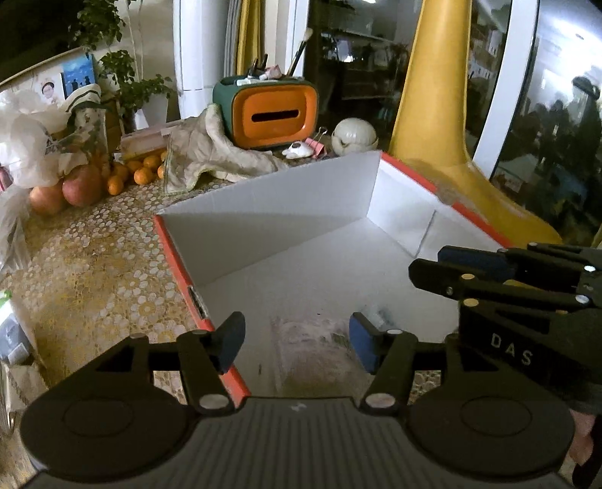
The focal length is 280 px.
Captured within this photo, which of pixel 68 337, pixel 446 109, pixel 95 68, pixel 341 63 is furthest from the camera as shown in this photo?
pixel 341 63

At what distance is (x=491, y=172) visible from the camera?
2.895 feet

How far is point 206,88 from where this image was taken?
1386 millimetres

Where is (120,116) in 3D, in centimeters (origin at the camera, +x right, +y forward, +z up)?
(-96.2, 117.7, 68.9)

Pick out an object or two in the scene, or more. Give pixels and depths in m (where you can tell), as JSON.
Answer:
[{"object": "white cardboard box", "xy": [285, 210], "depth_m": 0.308}, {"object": "patterned tablecloth", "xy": [92, 271], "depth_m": 0.297}, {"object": "clear plastic snack packet", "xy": [316, 350]}, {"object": "white round pot", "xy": [354, 136], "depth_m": 0.497}, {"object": "crumpled cloth", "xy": [209, 153], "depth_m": 0.489}]

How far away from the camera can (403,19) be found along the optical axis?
2253mm

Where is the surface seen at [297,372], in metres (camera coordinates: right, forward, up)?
(-0.003, 0.236, -0.114)

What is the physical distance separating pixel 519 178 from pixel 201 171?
2.284 metres

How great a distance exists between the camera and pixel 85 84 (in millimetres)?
1119

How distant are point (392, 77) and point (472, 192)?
2.695 m

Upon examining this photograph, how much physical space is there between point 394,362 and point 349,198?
0.993ft

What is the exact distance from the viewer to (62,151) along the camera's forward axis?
0.316m

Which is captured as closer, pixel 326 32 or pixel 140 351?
pixel 140 351

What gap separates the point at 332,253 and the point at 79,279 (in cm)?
33.7

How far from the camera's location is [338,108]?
91.80 inches

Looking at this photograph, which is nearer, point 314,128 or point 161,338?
point 161,338

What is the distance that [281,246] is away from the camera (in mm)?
338

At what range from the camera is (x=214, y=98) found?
50.0 centimetres
